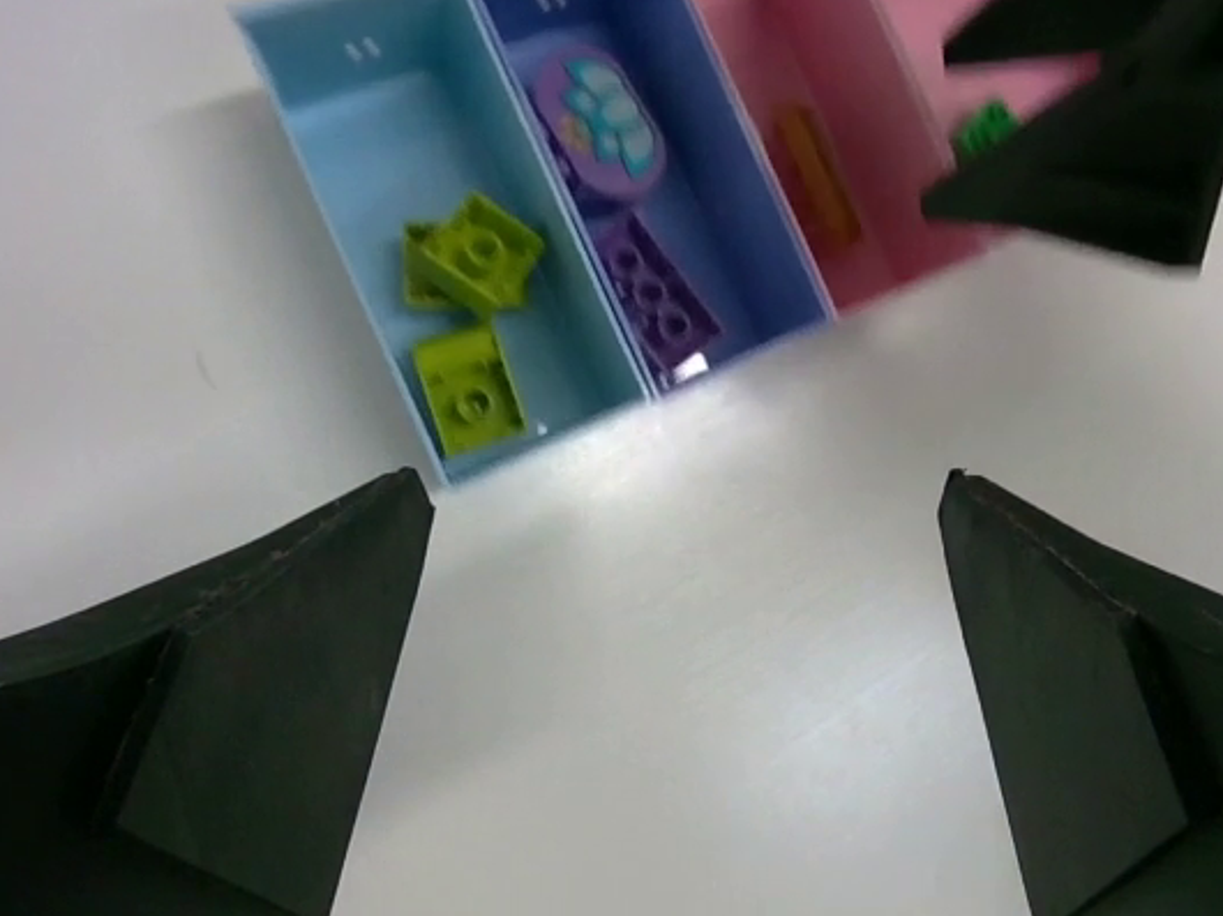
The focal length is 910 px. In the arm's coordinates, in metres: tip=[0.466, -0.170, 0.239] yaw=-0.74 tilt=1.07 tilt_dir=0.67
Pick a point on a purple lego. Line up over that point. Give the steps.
Purple lego: at (674, 324)
Spot straight below the gripper: (550, 527)
Gap right in the picture ≈ 0.046 m
Gap up in the picture ≈ 0.081 m
Picture right, in the arm's axes = (cos(yaw), sin(yaw)) = (cos(-0.74), sin(-0.74)) = (0.738, -0.674)
Picture up, in the arm's axes = (-sin(yaw), cos(yaw)) = (0.674, 0.738)
Move = gap right × picture right + gap up × picture up = 0.046 × (0.738, -0.674) + 0.081 × (0.674, 0.738) = (0.089, 0.029) m
Target = tip + move = (0.466, -0.170) + (0.089, 0.029) = (0.555, -0.141) m
Length of the move = √(0.089² + 0.029²) = 0.094 m
Lined up before moving (within 0.02 m)? 0.094 ≥ 0.02, so no
